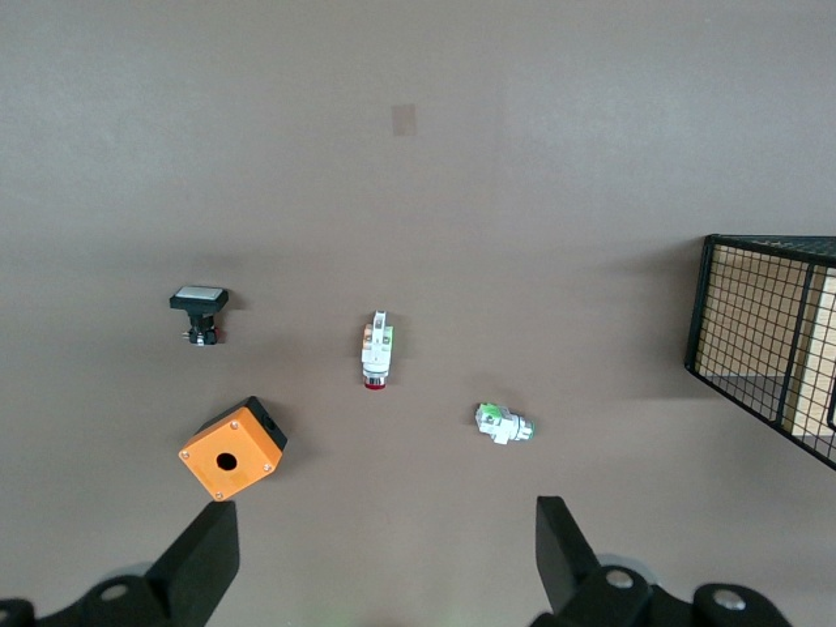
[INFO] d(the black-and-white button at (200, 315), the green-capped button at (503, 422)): 13.6in
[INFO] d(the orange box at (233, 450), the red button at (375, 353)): 7.1in
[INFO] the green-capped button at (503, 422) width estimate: 1.6in
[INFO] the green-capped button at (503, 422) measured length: 2.6in
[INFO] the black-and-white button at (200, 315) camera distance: 20.9in
